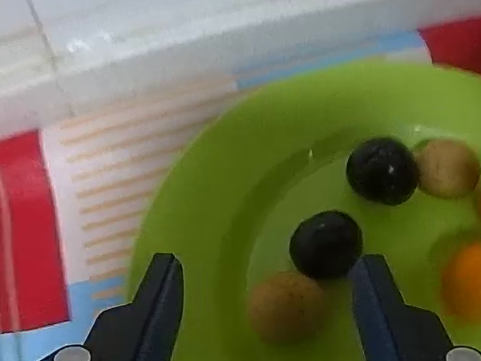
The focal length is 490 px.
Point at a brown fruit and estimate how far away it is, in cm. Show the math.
Location: (286, 306)
Edges: (249, 321), (325, 293)
Apparent size = √((325 − 249)² + (321 − 293)²) = 81 px
Physical size ≈ 2.9 cm
Distance from the camera = focal length × physical size / apparent size = 490 × 2.9 / 81 = 17.5 cm
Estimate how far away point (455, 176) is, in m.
0.193
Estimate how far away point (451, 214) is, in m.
0.201
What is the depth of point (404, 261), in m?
0.191
